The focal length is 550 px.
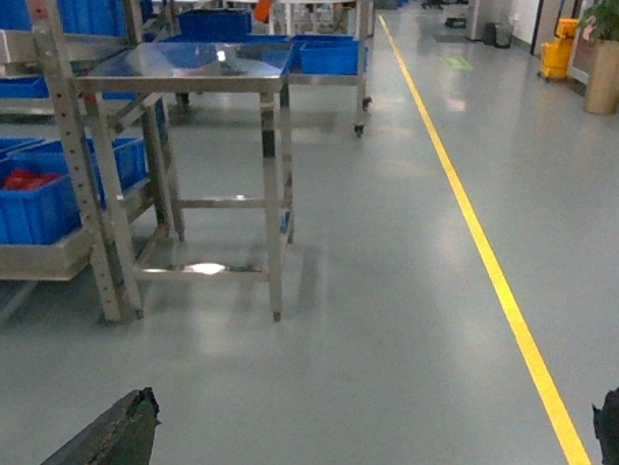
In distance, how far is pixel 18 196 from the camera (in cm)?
147.8

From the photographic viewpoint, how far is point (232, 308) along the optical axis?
188.8 cm

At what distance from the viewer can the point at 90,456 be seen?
3.00 inches

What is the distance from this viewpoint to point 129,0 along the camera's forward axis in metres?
1.95

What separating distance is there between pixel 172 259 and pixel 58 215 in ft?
2.13

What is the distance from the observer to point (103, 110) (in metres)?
1.53

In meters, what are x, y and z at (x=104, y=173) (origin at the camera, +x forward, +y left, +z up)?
(1.590, 0.582, 0.166)

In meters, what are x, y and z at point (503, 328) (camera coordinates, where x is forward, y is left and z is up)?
(1.769, -0.638, -0.318)

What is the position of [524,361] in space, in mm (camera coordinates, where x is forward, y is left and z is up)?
(1613, -647, -391)

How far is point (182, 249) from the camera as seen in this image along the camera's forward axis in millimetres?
2282

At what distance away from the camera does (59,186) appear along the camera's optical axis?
5.259ft

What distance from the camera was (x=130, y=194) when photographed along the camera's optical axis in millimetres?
2064

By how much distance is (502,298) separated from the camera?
1.93m

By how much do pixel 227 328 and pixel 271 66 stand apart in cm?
81.8
